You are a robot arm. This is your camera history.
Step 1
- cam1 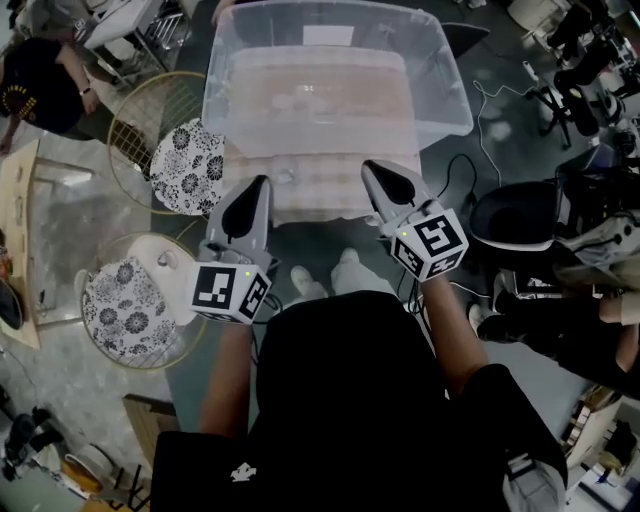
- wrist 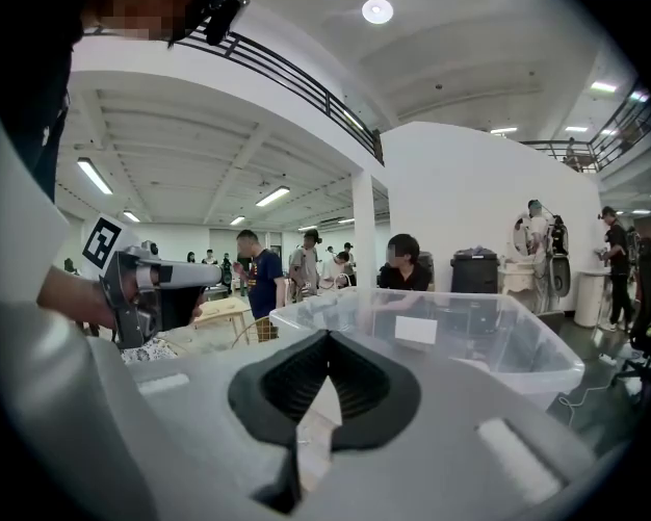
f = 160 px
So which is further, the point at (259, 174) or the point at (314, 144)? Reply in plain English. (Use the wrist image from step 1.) The point at (259, 174) is farther.
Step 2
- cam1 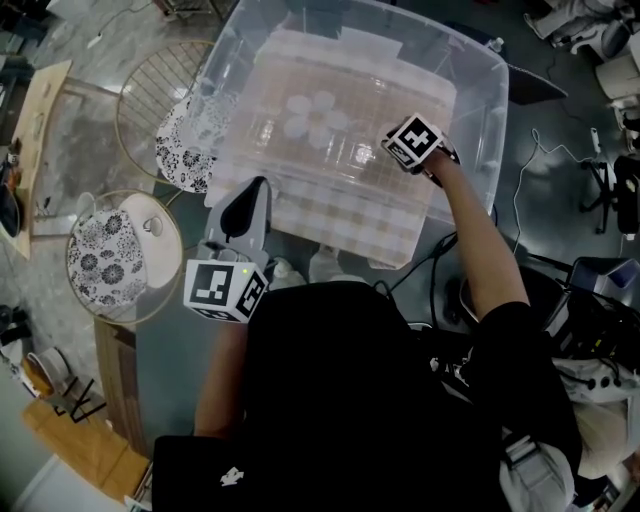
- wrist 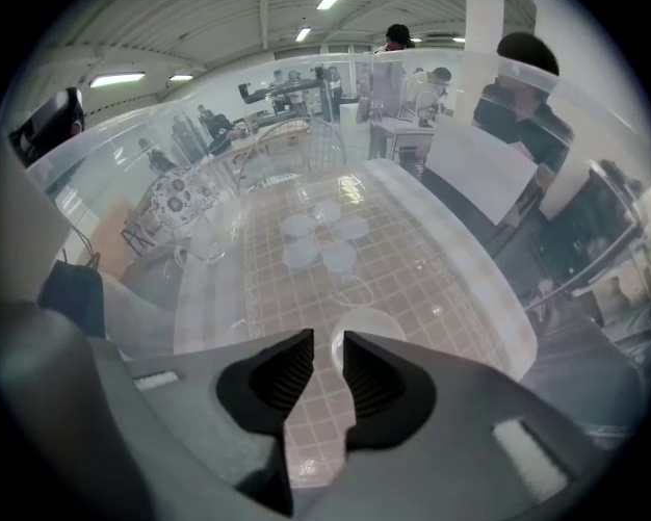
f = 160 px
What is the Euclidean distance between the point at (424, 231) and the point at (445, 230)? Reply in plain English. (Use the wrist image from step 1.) Estimated: 1 ft.
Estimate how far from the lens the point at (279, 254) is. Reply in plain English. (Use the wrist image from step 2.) It's about 1 ft away.
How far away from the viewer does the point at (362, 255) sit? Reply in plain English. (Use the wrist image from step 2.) Around 1 ft.
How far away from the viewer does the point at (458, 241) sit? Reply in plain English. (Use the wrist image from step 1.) 7 ft, roughly.
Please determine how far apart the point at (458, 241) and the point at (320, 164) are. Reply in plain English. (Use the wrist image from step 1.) roughly 9 ft
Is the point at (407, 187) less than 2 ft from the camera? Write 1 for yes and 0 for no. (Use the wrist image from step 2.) 1
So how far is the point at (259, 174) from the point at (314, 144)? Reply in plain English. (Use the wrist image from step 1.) It comes to 5 ft.
